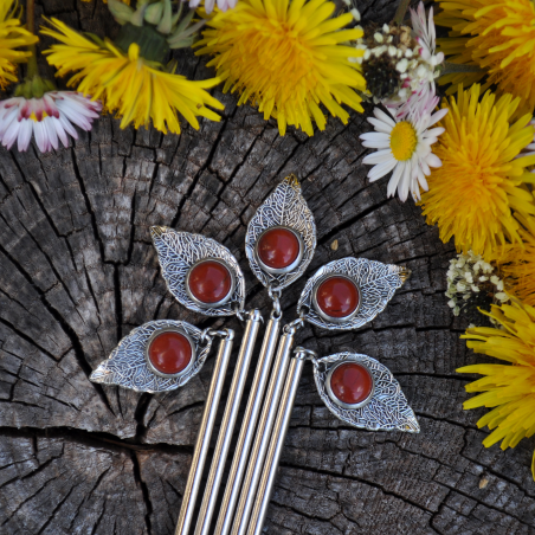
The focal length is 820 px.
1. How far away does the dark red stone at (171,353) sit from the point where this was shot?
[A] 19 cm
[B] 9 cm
A
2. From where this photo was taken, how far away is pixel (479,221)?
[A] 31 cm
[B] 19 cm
B
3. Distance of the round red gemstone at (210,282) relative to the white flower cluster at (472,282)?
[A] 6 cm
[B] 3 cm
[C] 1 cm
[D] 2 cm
A
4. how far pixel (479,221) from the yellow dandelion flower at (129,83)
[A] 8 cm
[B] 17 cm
A
